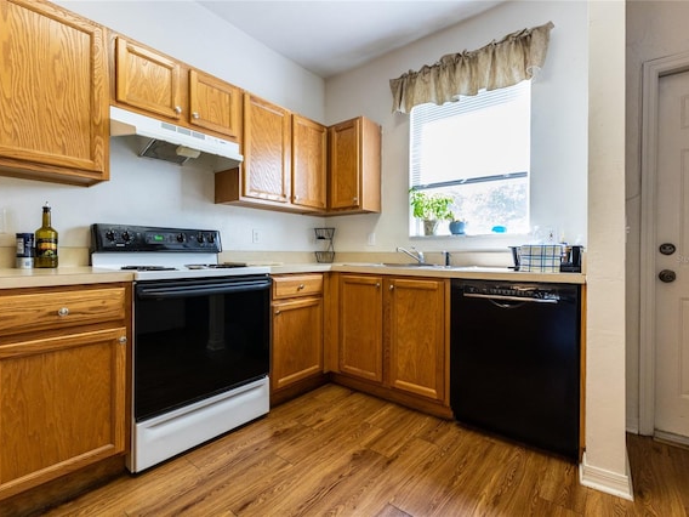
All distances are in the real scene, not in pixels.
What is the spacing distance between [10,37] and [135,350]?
1416 millimetres

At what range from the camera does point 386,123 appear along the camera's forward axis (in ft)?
10.2

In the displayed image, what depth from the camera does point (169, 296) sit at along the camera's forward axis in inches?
63.8

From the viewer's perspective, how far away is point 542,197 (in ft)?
7.78

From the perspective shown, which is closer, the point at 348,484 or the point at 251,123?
the point at 348,484

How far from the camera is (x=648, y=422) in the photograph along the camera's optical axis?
2.00 meters

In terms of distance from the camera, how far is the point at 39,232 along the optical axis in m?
1.67

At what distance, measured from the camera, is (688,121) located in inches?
76.0

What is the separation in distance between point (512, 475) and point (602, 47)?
1907 mm

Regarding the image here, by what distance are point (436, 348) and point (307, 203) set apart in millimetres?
1518

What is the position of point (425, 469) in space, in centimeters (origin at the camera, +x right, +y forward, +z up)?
(37, 166, -98)

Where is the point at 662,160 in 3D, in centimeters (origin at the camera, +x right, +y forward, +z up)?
(172, 198, 53)

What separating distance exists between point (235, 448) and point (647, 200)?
256cm

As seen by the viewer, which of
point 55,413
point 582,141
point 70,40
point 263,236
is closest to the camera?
point 55,413

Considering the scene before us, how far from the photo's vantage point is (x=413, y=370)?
7.28ft

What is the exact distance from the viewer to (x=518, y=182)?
8.24 feet

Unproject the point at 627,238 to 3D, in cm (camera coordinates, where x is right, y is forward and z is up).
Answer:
(159, 205, 11)

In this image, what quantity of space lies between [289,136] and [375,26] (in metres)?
1.06

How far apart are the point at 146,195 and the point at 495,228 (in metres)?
2.33

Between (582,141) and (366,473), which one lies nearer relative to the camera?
(366,473)

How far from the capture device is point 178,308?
66.2 inches

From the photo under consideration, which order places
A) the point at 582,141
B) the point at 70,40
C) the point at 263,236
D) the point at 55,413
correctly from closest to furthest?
1. the point at 55,413
2. the point at 70,40
3. the point at 582,141
4. the point at 263,236

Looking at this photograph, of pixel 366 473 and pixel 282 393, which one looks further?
pixel 282 393
